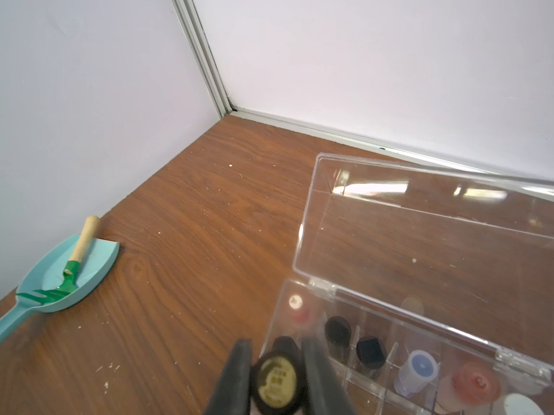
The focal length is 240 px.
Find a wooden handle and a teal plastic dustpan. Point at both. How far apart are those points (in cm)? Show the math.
Wooden handle: pixel (91, 222), depth ≈ 46.0 cm
Teal plastic dustpan: pixel (45, 276), depth ≈ 42.7 cm
Offset across the image ≈ 10.5 cm
Depth offset = 46.0 − 42.7 = 3.3 cm
Total distance = √(offset across the image² + depth offset²) = √(10.5² + 3.3²) = 11.0 cm
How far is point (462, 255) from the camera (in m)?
0.284
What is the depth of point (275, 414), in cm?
8.1
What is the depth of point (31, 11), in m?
0.365
